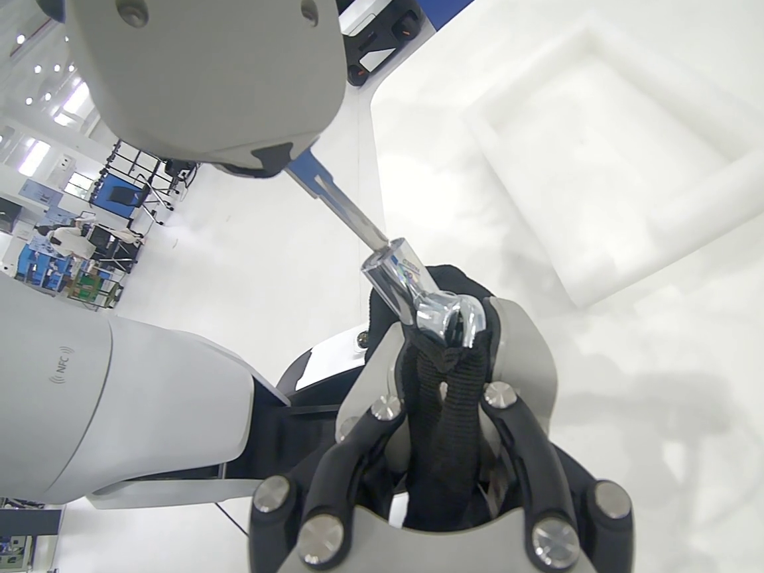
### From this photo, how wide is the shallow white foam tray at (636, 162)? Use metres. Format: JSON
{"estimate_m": 0.17}

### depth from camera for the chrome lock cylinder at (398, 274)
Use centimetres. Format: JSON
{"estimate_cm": 10}

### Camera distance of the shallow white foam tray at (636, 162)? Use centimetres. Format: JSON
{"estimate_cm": 26}

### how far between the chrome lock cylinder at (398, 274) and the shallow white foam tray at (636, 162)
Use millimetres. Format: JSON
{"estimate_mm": 267}

